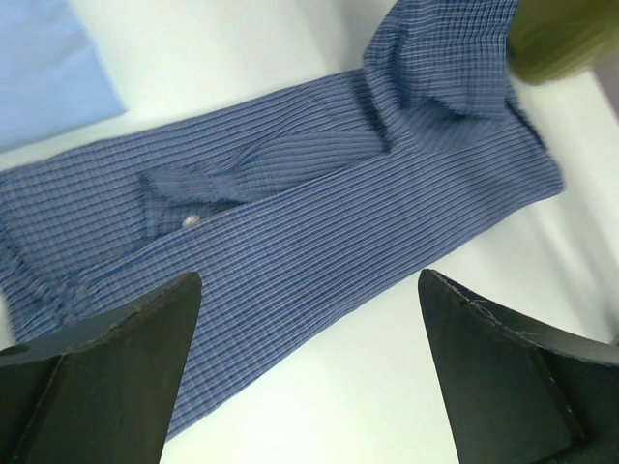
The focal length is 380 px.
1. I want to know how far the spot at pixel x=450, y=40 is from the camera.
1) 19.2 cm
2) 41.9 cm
2
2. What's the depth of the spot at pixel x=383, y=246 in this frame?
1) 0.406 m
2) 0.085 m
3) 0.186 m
1
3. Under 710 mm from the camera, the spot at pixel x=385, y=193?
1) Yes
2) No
1
